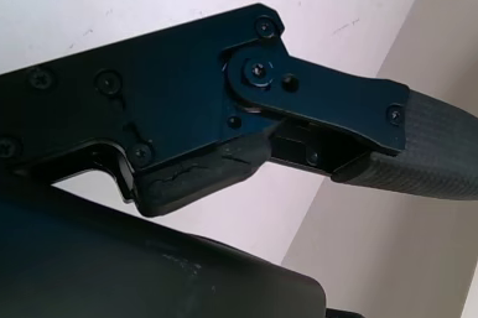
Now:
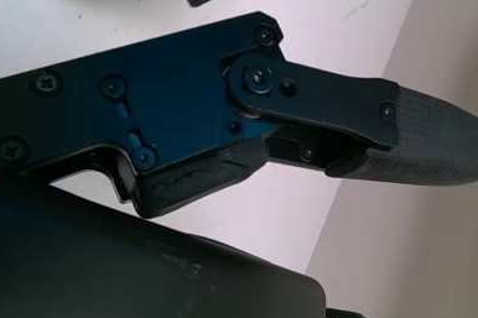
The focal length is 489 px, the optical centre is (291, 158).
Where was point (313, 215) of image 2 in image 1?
[287, 221]
